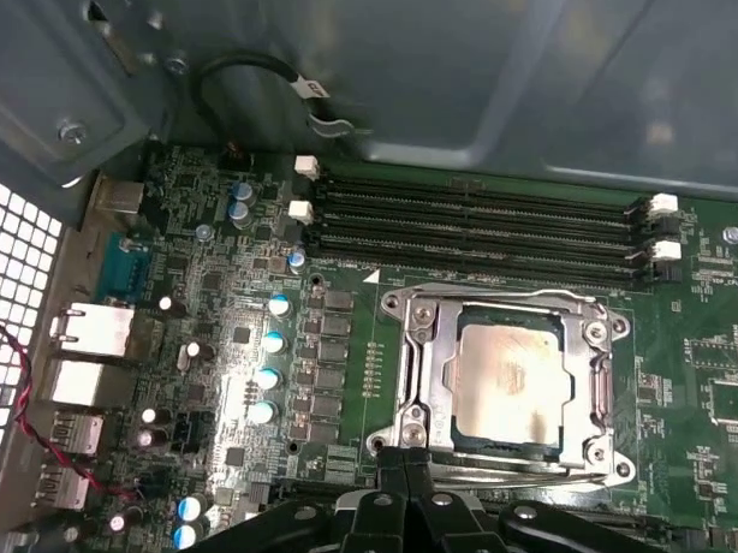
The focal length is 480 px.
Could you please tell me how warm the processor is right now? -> I'm sorry, but I can't tell the processor's temperature from a photo.
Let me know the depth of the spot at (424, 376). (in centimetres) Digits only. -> 18.3
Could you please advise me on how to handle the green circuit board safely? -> Please ground yourself against static first and hold the board by its edges.
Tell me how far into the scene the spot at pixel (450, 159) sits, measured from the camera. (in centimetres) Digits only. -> 21.1
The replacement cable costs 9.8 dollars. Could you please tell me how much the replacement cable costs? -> 9.8 dollars
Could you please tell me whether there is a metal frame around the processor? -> Yes, a metal frame surrounds the processor.
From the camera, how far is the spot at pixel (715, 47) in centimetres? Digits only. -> 13.5
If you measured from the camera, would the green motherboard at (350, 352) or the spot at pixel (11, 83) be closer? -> spot at pixel (11, 83)
